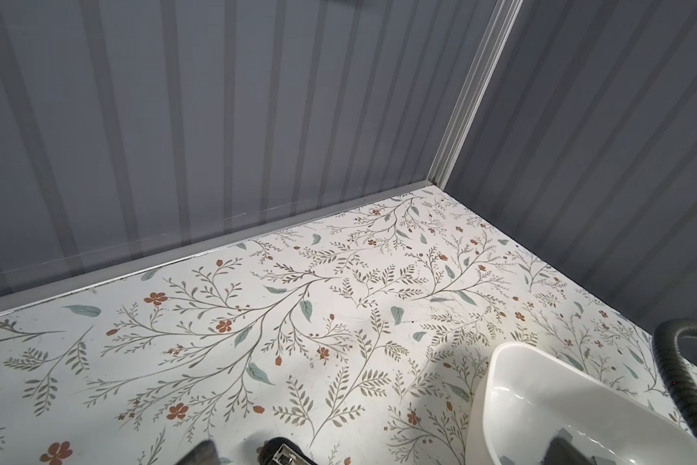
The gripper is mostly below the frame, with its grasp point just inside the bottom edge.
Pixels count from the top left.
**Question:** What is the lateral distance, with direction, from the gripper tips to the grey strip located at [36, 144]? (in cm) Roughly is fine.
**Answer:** left 29

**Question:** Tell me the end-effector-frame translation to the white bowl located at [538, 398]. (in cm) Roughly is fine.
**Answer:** right 19, down 21, forward 22

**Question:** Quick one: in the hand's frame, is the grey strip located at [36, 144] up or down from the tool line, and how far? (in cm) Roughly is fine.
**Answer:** up 5

